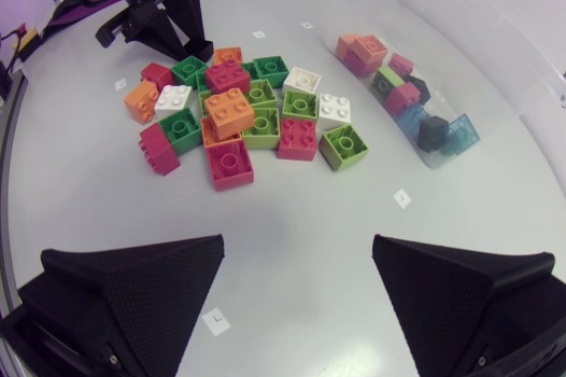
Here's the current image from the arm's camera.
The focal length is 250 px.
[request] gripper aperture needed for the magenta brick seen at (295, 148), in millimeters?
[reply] 30
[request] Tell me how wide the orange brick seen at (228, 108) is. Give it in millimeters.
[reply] 29
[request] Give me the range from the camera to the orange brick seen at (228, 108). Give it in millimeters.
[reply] 178
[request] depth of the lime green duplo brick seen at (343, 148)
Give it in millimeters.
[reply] 208
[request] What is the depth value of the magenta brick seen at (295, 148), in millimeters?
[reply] 202
